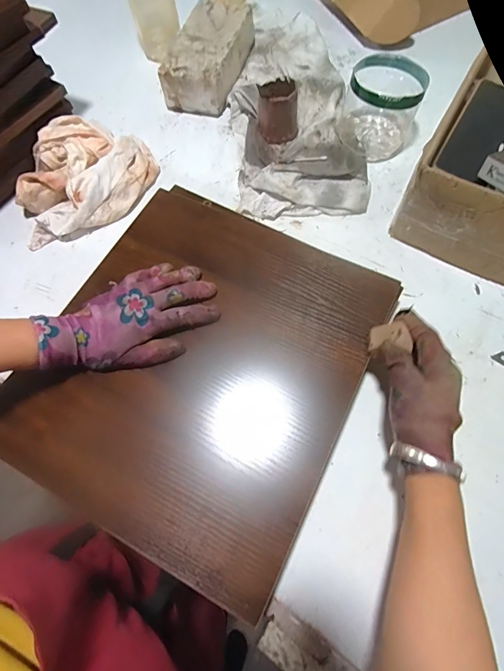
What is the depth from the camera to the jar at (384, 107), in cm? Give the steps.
Opposite edges: (387, 52), (387, 160)
Real span across the view ~ 15.9 cm
Span in the image = 160 - 52 = 108 px
Focal length ~ 350 px
Distance from the camera = focal length * real span / span in the image = 350 * 15.9 / 108 = 51.5 cm
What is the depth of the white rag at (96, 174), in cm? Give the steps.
Opposite edges: (16, 181), (155, 181)
Real span across the view ~ 20.6 cm
Span in the image = 155 - 16 = 139 px
Distance from the camera = focal length * real span / span in the image = 350 * 20.6 / 139 = 51.9 cm
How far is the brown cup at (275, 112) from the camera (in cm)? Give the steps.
Opposite edges: (276, 79), (278, 145)
Real span across the view ~ 10.1 cm
Span in the image = sqrt((278 - 276)**2 + (145 - 79)**2) = 66 px
Distance from the camera = focal length * real span / span in the image = 350 * 10.1 / 66 = 53.6 cm
